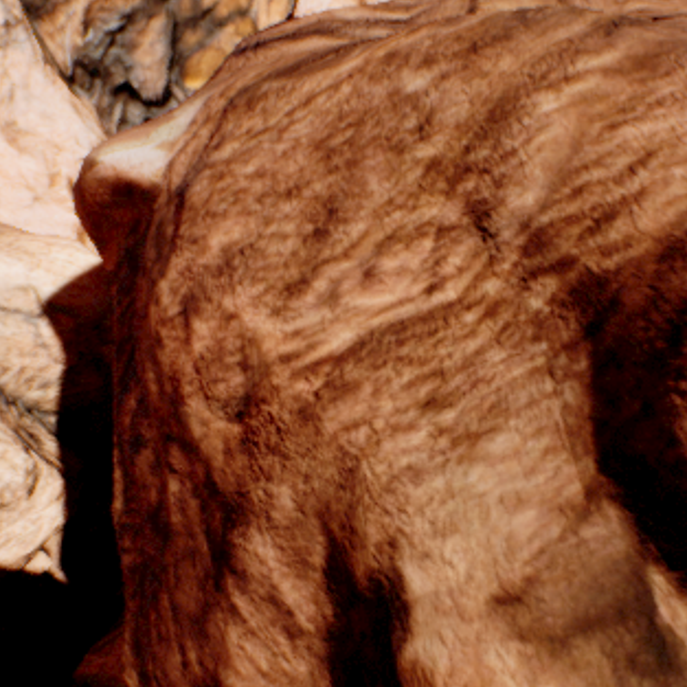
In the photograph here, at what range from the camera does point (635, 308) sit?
159 inches

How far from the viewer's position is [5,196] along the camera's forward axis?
62.7ft

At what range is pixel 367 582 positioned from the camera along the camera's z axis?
4343 millimetres

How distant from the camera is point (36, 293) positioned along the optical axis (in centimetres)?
1557

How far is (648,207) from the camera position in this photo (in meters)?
4.29

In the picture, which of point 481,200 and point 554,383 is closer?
point 554,383

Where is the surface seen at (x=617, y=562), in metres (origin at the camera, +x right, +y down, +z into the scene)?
(1.58, 1.26, 3.74)

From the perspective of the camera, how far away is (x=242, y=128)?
21.6 ft

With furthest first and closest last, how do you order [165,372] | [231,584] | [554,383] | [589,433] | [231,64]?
[231,64] > [165,372] > [231,584] > [554,383] > [589,433]

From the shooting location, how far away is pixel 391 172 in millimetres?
5453

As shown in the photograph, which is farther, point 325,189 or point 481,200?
point 325,189

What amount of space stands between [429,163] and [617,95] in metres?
1.36

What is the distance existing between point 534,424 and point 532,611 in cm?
116

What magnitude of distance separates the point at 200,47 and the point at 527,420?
90.8 feet

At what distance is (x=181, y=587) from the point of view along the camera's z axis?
626 centimetres

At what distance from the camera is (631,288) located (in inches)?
162

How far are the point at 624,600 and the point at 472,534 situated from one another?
94cm

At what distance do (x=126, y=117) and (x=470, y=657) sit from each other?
27743mm

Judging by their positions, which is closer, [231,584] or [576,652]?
[576,652]

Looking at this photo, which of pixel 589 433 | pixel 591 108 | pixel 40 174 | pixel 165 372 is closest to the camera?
pixel 589 433

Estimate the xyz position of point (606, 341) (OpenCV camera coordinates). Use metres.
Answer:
(1.61, 0.00, 4.17)

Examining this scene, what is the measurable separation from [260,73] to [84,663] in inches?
529

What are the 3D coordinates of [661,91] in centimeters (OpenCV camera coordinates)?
(218, -168, 485)
